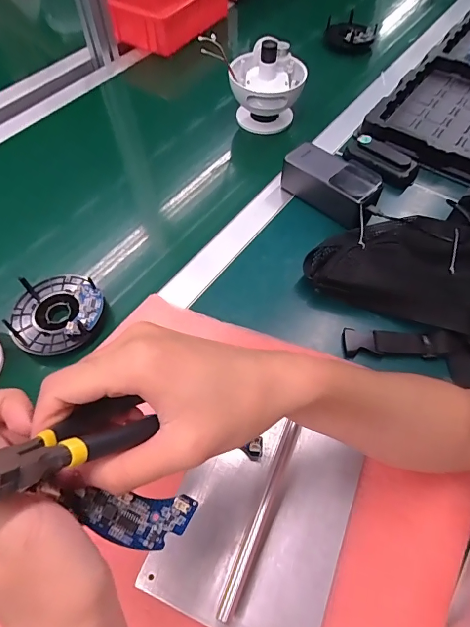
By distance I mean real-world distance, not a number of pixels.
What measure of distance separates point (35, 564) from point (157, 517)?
0.062m

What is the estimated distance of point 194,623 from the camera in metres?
0.292

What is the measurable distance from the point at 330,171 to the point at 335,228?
7.5 centimetres

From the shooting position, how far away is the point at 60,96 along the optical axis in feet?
2.458

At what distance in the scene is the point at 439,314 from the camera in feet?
1.443

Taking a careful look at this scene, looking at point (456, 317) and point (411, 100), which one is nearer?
point (456, 317)

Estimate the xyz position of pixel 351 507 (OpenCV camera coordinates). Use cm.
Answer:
(9.9, 16.6, 33.6)

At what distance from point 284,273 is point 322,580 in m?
0.325

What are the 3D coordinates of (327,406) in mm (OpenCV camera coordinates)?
(54, 55, 231)

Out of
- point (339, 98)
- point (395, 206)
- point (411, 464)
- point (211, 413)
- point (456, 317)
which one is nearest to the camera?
point (211, 413)

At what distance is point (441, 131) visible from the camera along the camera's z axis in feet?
2.101

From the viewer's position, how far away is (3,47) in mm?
1209

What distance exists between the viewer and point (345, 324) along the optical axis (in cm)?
46.1

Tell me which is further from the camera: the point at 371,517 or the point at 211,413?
the point at 371,517

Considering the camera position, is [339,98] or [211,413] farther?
[339,98]

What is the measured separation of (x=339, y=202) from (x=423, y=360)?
22.1 cm

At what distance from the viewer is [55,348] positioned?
16.53 inches

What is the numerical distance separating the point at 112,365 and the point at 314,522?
24.7cm

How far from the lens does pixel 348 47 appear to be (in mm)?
774

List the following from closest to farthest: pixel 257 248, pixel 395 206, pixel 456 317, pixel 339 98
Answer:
1. pixel 456 317
2. pixel 257 248
3. pixel 395 206
4. pixel 339 98

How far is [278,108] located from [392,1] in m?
0.808

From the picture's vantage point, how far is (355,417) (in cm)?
24.9

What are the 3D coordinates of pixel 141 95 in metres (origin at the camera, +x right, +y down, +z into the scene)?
(-0.190, -0.443, 0.798)
